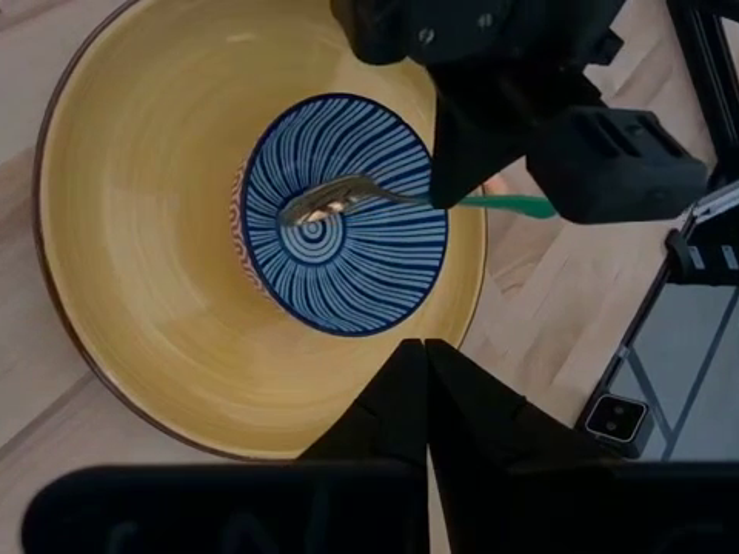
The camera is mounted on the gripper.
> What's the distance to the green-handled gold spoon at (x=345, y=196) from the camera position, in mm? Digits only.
288
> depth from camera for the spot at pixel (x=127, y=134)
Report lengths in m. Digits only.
0.241
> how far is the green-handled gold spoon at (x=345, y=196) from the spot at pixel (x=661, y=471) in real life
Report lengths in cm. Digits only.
26.2
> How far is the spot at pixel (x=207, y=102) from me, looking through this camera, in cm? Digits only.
26.6
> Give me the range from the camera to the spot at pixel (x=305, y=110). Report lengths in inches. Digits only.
9.3
